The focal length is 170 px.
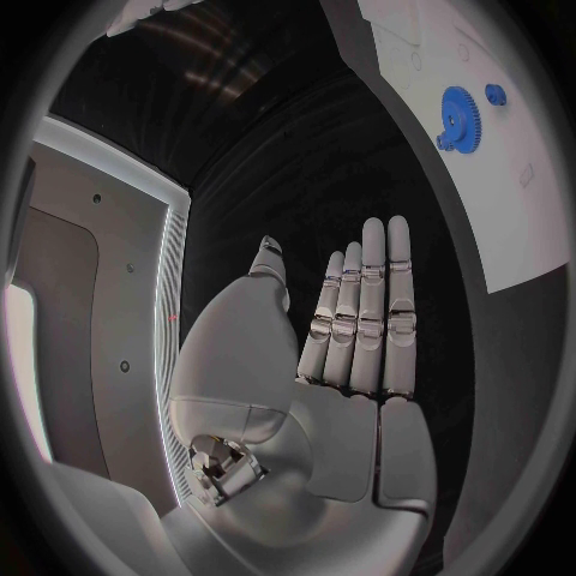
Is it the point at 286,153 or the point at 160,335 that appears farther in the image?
the point at 160,335

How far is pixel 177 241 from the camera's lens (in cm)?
132.5

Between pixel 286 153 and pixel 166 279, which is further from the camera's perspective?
pixel 166 279

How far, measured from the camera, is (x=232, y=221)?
37.53 inches

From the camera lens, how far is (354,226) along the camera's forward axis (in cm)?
55.2

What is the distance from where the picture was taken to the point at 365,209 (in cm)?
53.5

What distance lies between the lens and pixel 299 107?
2.620ft

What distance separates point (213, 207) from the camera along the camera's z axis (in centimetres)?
113.4

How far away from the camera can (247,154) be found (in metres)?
0.992

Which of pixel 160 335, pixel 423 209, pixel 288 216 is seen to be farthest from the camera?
pixel 160 335

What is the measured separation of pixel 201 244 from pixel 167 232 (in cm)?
50.1

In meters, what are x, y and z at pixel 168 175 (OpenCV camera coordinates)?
(-1.307, -0.977, 1.310)

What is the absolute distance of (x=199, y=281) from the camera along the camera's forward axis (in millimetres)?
1086

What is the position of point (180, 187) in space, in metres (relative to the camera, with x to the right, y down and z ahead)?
(-1.194, -0.886, 1.419)

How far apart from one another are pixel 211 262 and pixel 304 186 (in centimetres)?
71.5

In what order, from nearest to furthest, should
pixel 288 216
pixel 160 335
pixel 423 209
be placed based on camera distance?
pixel 423 209
pixel 288 216
pixel 160 335

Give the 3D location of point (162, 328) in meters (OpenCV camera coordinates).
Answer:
(-1.064, 0.265, 1.104)

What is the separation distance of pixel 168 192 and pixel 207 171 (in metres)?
0.455

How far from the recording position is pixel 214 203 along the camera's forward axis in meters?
1.131

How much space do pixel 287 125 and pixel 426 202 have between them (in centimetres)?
86.3

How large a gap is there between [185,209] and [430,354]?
204.7cm

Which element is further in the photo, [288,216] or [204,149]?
[204,149]

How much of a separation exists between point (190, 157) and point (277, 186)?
1.153m
